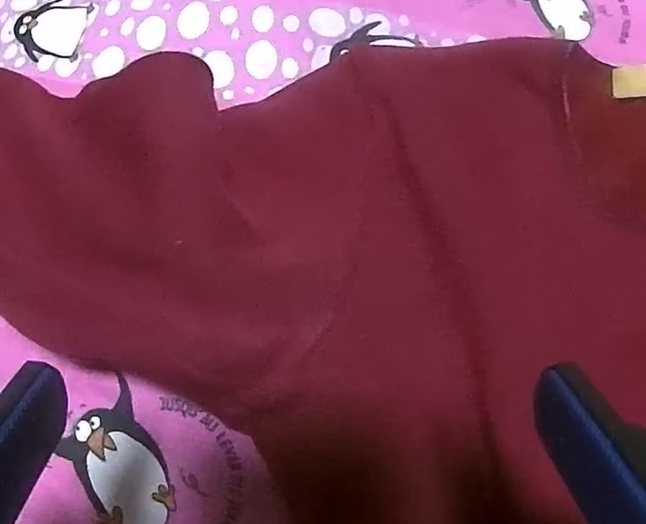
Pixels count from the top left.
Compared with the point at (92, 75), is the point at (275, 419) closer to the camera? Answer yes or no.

yes

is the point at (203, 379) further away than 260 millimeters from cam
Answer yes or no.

no

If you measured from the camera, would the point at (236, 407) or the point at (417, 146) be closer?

The point at (236, 407) is in front.

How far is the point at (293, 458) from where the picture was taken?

Around 171 millimeters.

